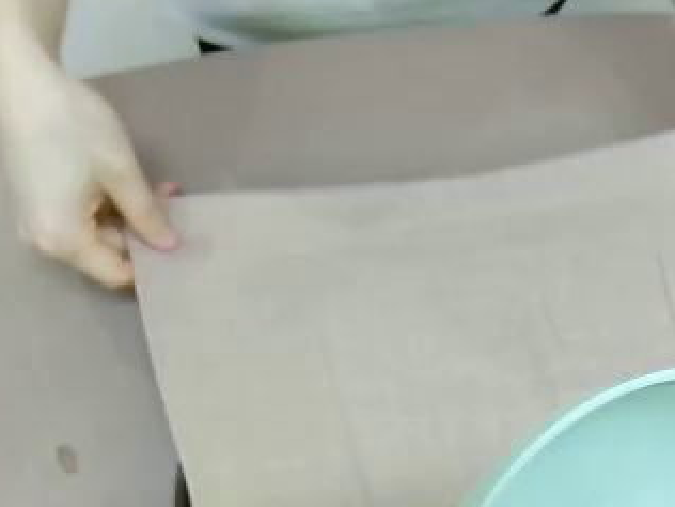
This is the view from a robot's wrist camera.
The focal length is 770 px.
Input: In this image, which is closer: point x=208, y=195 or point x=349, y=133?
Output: Point x=208, y=195.
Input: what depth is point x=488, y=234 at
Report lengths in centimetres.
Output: 40.5 cm.
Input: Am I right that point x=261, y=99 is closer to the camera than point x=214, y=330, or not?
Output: No.
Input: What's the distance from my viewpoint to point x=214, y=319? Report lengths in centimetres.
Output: 38.0 cm.
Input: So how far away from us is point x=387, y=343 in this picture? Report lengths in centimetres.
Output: 38.2 cm.
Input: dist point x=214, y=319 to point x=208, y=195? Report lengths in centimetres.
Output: 6.7 cm.
